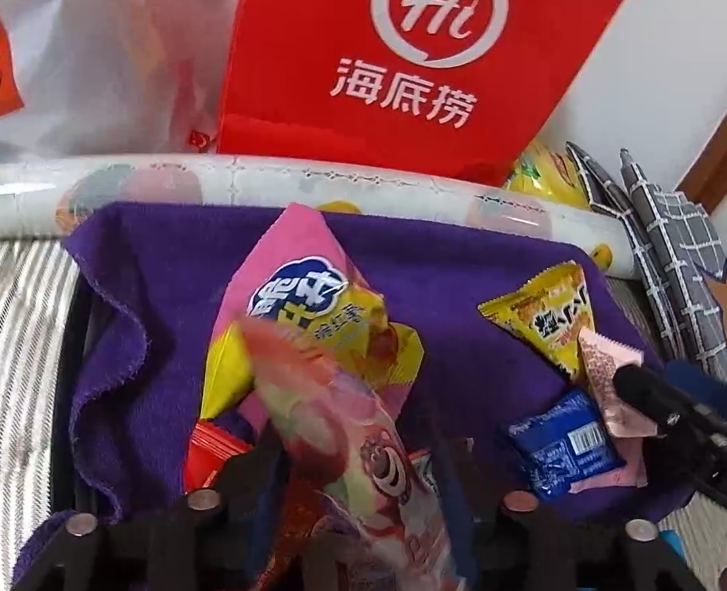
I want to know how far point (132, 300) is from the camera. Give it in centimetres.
Close to 17.3 cm.
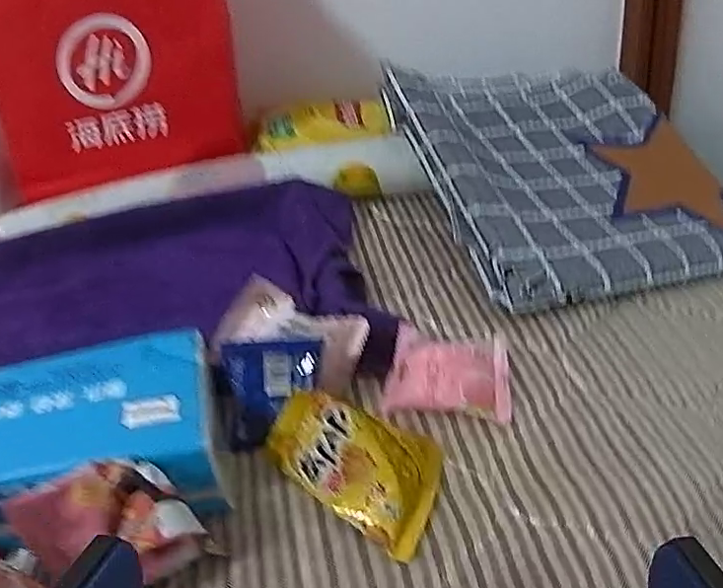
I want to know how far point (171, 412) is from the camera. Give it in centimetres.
Close to 26.2 cm.
